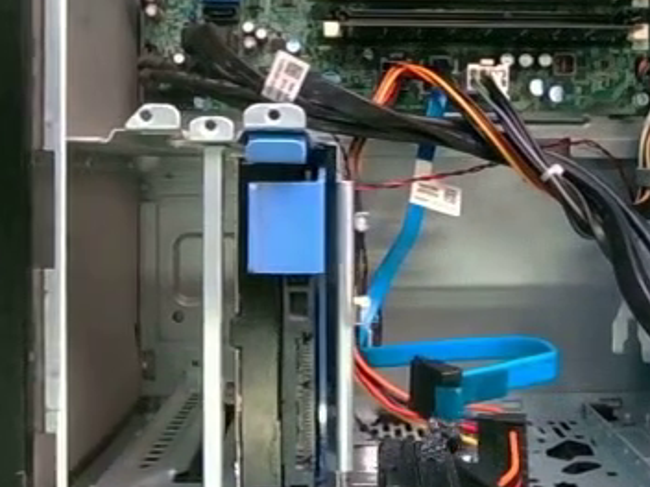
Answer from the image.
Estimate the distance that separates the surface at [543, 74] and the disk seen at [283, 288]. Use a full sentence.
The Euclidean distance from the surface at [543, 74] to the disk seen at [283, 288] measures 19.3 cm.

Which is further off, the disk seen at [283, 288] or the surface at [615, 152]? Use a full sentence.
Between the surface at [615, 152] and the disk seen at [283, 288], the one that lies farther from the camera is the surface at [615, 152].

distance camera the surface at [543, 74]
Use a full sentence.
Seen from the camera, the surface at [543, 74] lies at a depth of 33.8 cm.

